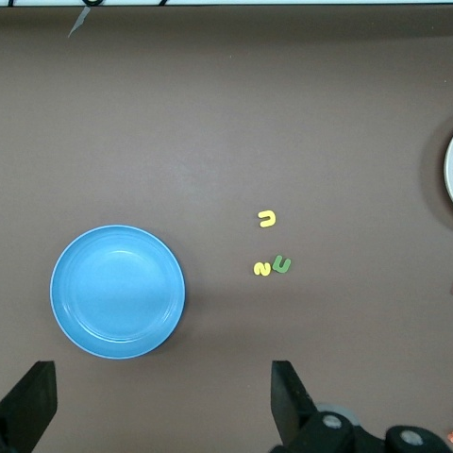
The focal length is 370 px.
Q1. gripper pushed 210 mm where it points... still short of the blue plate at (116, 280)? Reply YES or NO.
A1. YES

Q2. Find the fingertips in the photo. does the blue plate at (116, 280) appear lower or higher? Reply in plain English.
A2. The blue plate at (116, 280) is higher in the photo.

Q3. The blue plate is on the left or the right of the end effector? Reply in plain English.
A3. Confirmed: left.

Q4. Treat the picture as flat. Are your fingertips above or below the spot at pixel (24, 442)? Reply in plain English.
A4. In the picture, the fingertips are above the spot at pixel (24, 442).

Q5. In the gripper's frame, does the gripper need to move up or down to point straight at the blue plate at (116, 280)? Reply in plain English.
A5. The gripper should go down.

